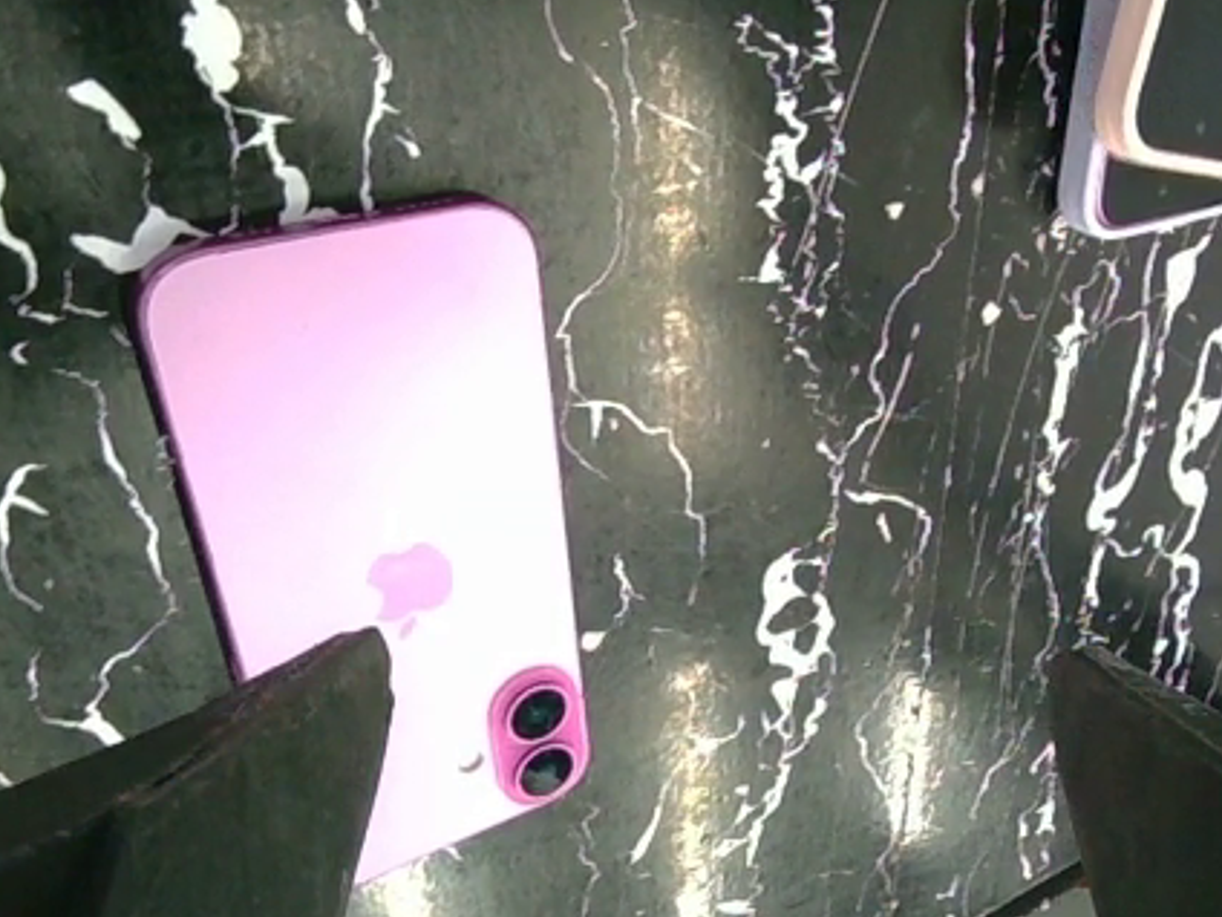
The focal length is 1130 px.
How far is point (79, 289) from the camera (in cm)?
18.0
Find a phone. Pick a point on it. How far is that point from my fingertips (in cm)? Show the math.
Where the fingertips would meet: pixel (724, 664), depth ≈ 14.9 cm
Phone: pixel (347, 376), depth ≈ 20.5 cm
Forward = object depth − fingertip depth = 20.5 − 14.9 = 5.6 cm
Right of the fingertips ≈ -7.0 cm
Down from the fingertips ≈ -4.5 cm
Straight-line distance = √(forward² + right² + down²) = √(5.6² + (-7.0)² + (-4.5)²) = 10.0 cm
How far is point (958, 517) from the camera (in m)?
0.331
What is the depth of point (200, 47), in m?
0.175
